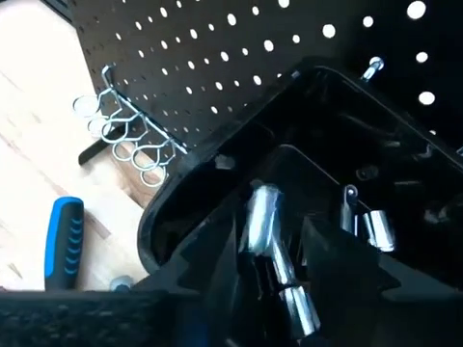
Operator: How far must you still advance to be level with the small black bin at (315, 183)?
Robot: 57 millimetres
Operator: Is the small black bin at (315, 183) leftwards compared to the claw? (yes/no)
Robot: no
